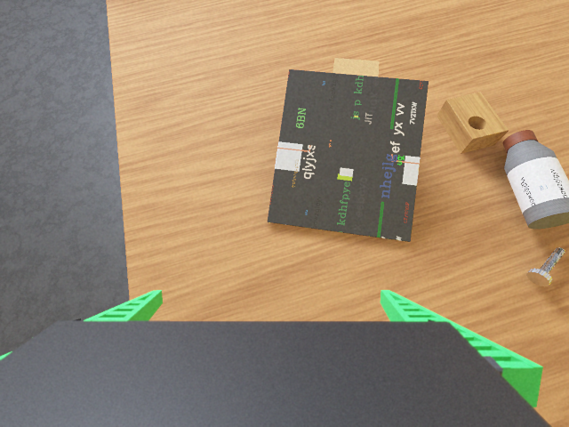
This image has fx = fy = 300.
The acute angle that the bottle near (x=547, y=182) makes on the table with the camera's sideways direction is 88 degrees.
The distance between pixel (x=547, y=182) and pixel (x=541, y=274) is 3.6 in.
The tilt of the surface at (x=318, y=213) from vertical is 69 degrees.
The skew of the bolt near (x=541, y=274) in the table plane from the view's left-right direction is 42 degrees.
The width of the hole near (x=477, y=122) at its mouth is 0.8 in.
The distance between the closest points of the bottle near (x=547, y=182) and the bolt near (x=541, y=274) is 1.0 in.
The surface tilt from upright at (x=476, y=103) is 90 degrees.
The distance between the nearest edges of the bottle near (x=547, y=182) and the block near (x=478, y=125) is 0.3 in.
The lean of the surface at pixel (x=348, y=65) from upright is 90 degrees.
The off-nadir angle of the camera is 25 degrees.
